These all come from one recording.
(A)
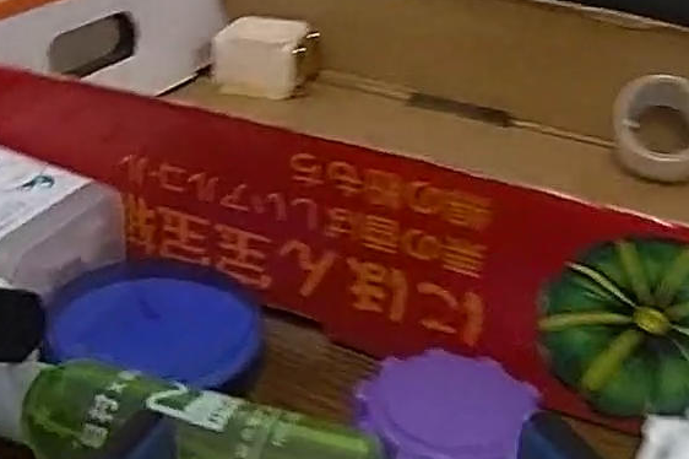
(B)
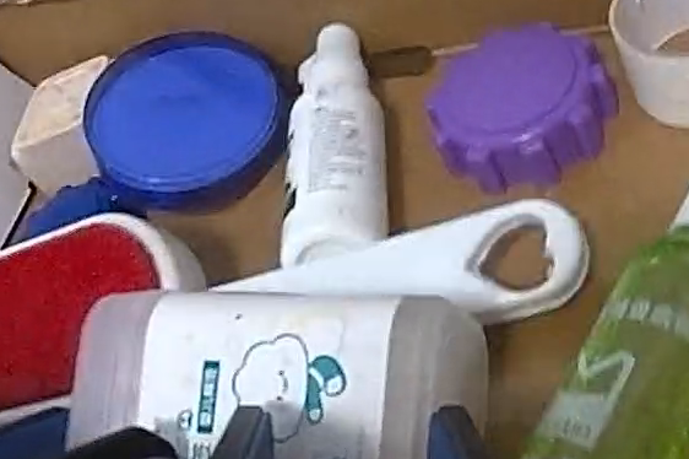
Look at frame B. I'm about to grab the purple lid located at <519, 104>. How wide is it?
2.1in.
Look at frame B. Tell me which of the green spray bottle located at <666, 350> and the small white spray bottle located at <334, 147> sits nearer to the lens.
The green spray bottle.
